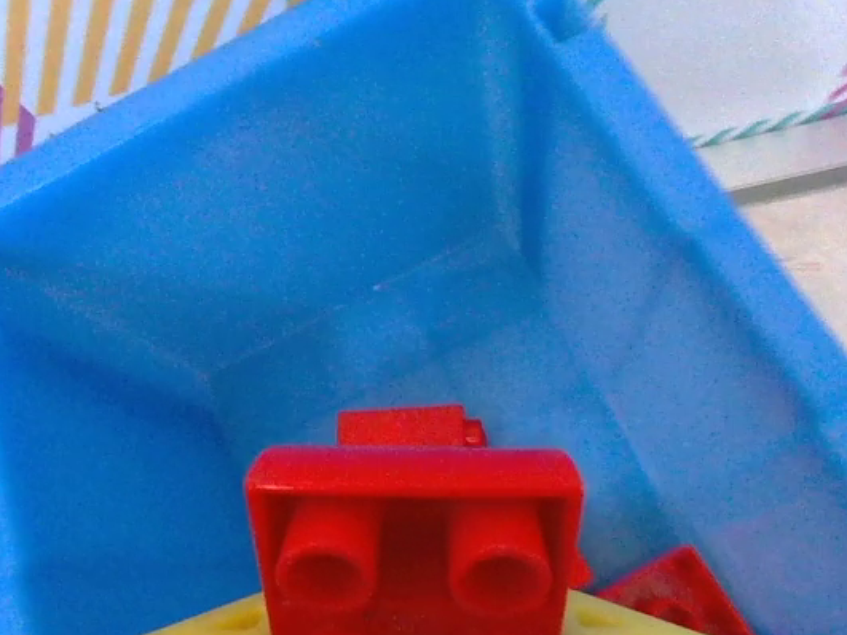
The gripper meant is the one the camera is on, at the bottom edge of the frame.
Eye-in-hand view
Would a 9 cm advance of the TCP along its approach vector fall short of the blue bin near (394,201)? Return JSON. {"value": true}
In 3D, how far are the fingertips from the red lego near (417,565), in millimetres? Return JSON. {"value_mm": 32}
